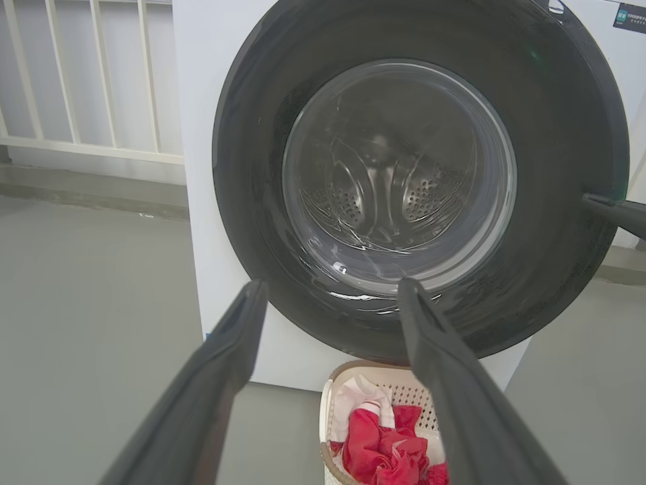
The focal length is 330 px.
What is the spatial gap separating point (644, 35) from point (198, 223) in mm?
652

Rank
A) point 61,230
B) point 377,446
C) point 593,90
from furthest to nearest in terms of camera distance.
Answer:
1. point 61,230
2. point 377,446
3. point 593,90

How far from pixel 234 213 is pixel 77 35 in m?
1.417

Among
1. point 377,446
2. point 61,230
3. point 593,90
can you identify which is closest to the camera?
point 593,90

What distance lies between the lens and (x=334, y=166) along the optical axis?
51.5 centimetres

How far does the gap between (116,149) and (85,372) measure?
3.656 ft

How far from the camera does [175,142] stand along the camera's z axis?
4.777 feet

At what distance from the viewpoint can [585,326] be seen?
100.6 cm

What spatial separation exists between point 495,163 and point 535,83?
0.112m

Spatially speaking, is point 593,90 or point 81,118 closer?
point 593,90

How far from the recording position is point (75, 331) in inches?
32.15

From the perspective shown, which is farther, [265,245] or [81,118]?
[81,118]

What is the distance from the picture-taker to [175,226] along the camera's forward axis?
56.00 inches

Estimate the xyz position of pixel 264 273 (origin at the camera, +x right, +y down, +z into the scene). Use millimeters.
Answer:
(-92, 52, 526)

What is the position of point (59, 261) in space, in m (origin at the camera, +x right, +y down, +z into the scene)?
(-0.892, 0.065, 1.101)

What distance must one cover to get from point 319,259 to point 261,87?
267 millimetres

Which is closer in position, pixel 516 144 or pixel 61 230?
pixel 516 144

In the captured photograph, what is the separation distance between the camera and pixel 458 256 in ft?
1.674

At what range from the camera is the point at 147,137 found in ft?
4.788

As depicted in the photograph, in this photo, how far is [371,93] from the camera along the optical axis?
0.448 m

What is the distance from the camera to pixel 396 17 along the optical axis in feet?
1.232

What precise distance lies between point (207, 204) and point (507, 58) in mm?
451

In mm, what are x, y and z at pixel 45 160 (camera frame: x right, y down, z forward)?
(-1404, -415, 1659)
